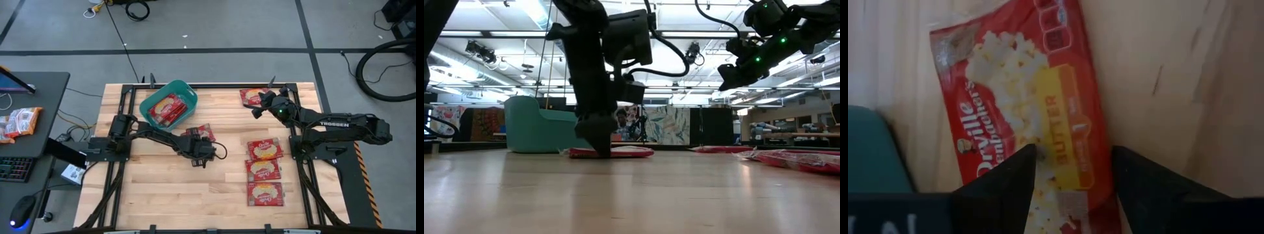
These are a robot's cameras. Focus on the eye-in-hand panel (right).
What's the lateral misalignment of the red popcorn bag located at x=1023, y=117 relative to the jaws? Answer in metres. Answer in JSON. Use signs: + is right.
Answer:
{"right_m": -0.03}
